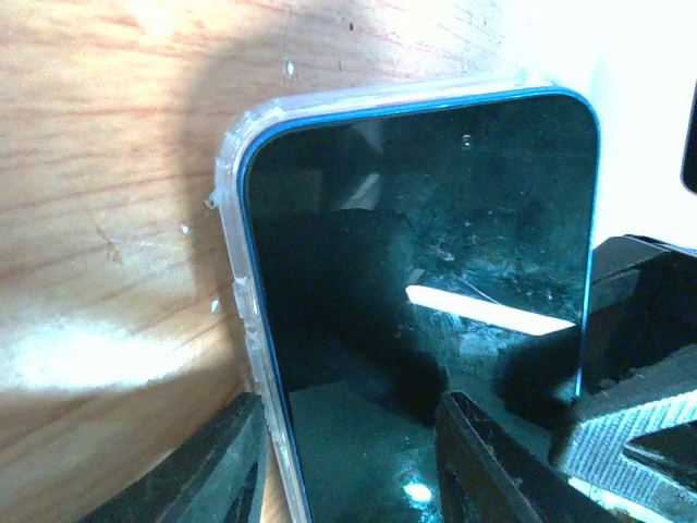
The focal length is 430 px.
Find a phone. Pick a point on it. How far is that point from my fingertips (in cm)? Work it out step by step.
Where the fingertips would meet: pixel (351, 418), depth ≈ 9.5 cm
Phone: pixel (407, 223), depth ≈ 8.4 cm
Forward = object depth - fingertip depth = 8.4 - 9.5 = -1.1 cm
Right of the fingertips ≈ 1.1 cm
Down from the fingertips ≈ -4.3 cm
Straight-line distance = √(forward² + right² + down²) = √((-1.1)² + 1.1² + (-4.3)²) = 4.6 cm
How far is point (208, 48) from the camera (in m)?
0.074
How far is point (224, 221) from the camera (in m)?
0.081
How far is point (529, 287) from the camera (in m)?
0.095
